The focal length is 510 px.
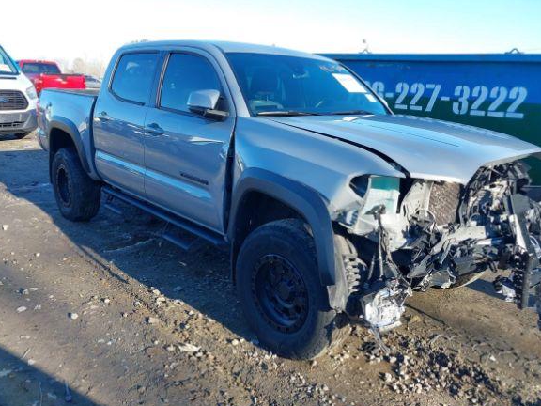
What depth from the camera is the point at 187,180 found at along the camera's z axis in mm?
3962

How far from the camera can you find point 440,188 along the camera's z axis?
2957 millimetres

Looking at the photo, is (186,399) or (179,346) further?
(179,346)

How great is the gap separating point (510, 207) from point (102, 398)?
104 inches

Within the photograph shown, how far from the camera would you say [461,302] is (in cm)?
420

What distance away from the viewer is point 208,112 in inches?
141

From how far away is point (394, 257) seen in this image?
9.78ft

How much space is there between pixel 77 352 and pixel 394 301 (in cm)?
203

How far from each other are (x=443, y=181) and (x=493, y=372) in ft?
4.27

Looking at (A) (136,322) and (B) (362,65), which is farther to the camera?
(B) (362,65)

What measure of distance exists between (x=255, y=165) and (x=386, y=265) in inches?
41.8

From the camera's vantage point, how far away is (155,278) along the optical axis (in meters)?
4.43

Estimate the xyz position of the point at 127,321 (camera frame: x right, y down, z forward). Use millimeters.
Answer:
(-1037, 861, 3690)

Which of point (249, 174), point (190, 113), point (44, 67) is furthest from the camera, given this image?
point (44, 67)

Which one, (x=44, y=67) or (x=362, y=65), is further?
(x=44, y=67)

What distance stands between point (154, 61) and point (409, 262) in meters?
2.91

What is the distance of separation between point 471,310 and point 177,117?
2.80 metres

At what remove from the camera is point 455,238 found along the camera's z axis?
9.73 ft

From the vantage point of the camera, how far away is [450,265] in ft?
9.54

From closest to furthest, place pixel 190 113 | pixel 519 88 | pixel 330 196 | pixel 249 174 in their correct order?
pixel 330 196 < pixel 249 174 < pixel 190 113 < pixel 519 88

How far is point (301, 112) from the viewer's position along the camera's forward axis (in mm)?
3776

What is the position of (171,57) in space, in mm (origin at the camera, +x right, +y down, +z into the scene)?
(-836, -1224, 4315)

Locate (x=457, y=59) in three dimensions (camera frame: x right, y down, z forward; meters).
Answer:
(2.26, -1.73, 6.14)
